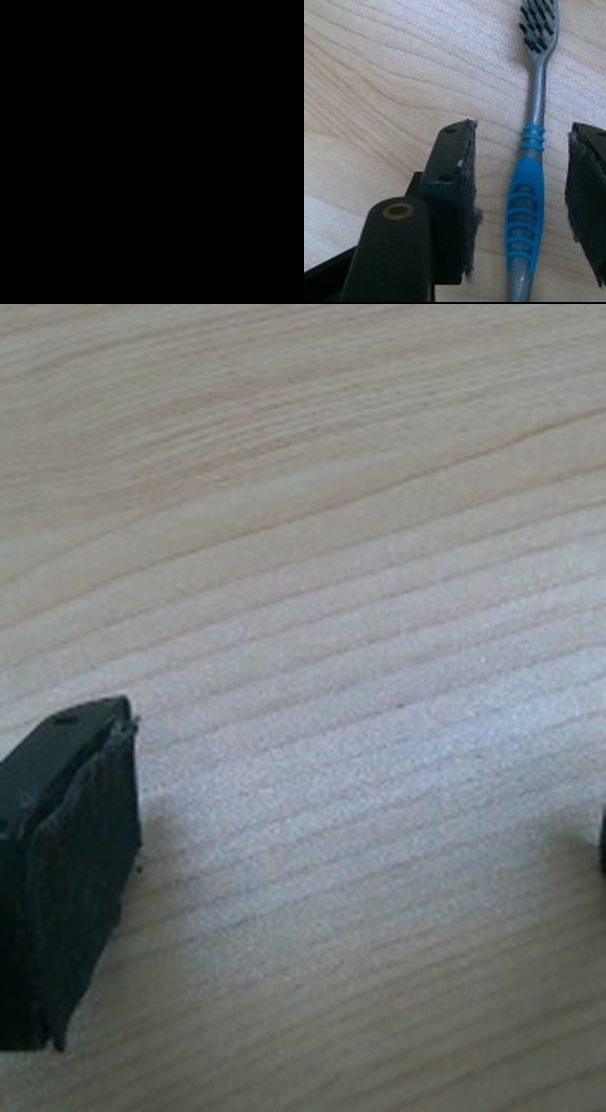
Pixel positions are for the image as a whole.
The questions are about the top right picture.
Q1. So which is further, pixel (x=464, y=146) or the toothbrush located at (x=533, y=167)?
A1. the toothbrush located at (x=533, y=167)

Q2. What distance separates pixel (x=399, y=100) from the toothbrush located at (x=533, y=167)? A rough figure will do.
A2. 5 centimeters

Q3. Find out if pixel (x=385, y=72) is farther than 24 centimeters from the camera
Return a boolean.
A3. false

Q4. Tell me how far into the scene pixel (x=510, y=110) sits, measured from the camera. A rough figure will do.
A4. 14 centimeters

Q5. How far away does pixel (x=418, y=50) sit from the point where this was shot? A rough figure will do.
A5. 14 centimeters

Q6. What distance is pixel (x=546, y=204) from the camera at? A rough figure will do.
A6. 13 centimeters

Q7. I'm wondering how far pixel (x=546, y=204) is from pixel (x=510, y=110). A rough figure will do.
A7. 4 centimeters

